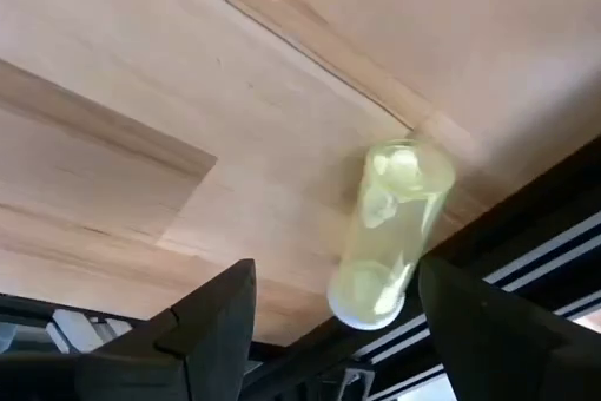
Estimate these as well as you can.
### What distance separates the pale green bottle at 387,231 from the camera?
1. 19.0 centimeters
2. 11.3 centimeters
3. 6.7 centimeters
2

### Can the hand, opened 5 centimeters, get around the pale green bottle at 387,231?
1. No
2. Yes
2

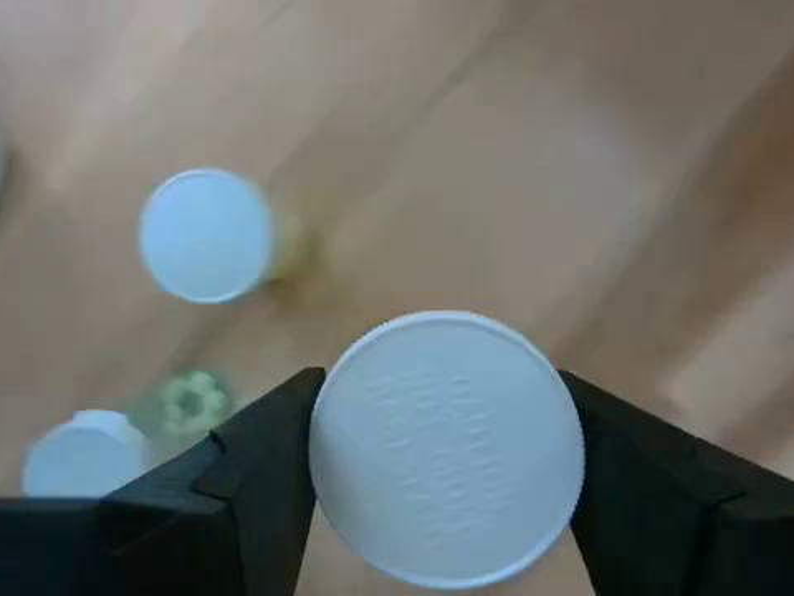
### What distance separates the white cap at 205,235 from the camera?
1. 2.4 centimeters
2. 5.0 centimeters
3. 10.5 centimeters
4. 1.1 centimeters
3

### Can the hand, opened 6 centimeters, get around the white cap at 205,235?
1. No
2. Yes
2

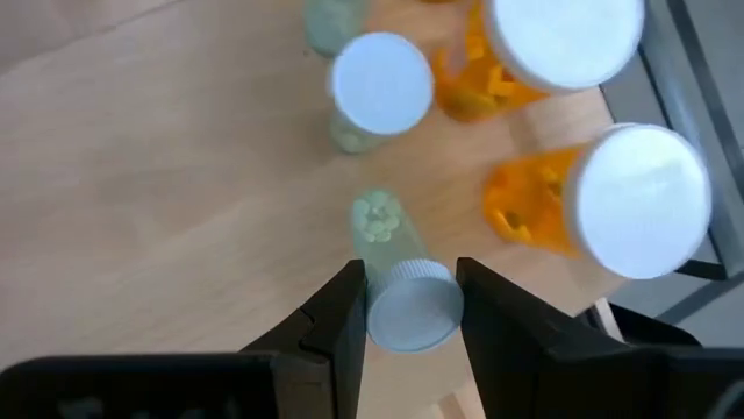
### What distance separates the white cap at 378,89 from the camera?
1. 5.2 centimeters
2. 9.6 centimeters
2

